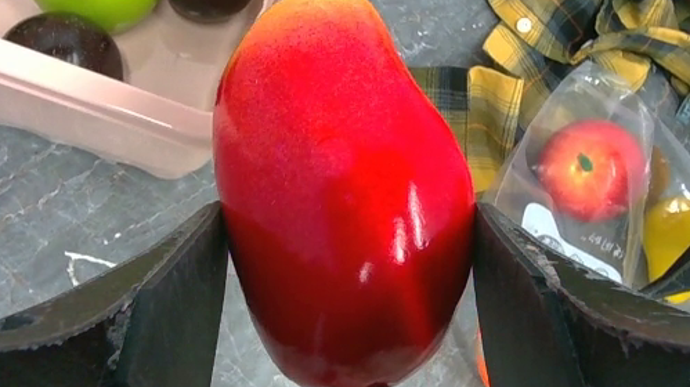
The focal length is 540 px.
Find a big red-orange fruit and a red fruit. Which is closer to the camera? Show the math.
Big red-orange fruit: at (345, 187), depth ≈ 11.6 cm
Red fruit: at (589, 166), depth ≈ 38.6 cm
Comparison: 11.6 < 38.6
Closer to the camera: big red-orange fruit
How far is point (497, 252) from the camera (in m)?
0.12
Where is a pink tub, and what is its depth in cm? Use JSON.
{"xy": [115, 111], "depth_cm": 19.2}
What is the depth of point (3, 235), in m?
0.29
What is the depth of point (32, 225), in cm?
29.6
